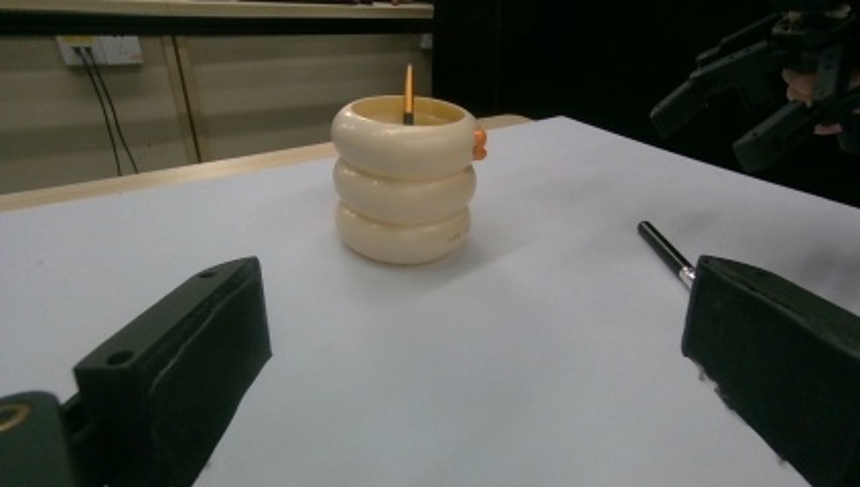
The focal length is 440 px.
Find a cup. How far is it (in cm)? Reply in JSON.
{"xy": [404, 171], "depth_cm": 27.2}
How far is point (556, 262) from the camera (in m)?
0.331
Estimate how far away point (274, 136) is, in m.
1.578
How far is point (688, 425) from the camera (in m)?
0.213
